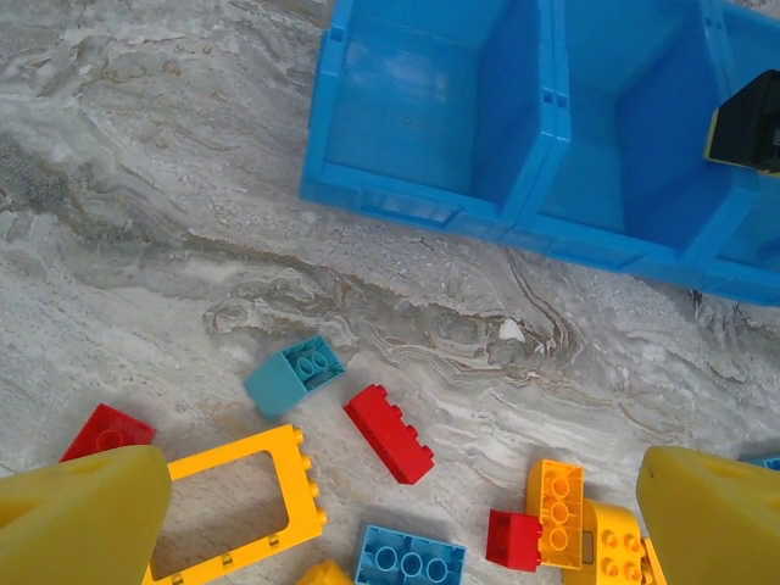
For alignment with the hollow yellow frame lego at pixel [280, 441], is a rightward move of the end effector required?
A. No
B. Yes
A
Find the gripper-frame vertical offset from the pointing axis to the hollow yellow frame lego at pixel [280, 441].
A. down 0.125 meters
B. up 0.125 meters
A
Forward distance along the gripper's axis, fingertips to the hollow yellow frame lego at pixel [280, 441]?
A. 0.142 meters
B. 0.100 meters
A
